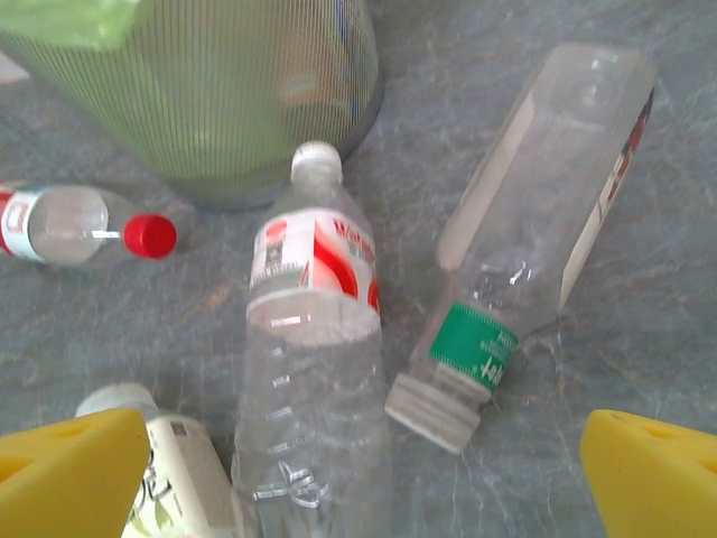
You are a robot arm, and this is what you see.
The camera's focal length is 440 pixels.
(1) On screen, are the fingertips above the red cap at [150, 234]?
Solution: No.
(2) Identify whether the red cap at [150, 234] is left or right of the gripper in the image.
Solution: Left, that's it.
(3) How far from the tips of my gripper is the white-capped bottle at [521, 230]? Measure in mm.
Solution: My estimate: 128 mm.
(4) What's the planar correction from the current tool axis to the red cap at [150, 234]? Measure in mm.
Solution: It's 145 mm left and 39 mm down in the gripper's frame.
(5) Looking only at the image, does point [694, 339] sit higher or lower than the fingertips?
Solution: Point [694, 339] is higher in the image.
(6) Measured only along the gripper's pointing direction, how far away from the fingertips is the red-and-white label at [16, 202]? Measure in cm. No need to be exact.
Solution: The red-and-white label at [16, 202]: 25 cm.
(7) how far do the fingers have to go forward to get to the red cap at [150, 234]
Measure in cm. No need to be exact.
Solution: The red cap at [150, 234]: 21 cm.
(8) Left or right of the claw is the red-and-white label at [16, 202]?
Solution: Pretty sure it's left.
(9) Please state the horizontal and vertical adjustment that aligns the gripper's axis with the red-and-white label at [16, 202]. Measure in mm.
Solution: Shift 266 mm left and 29 mm down.
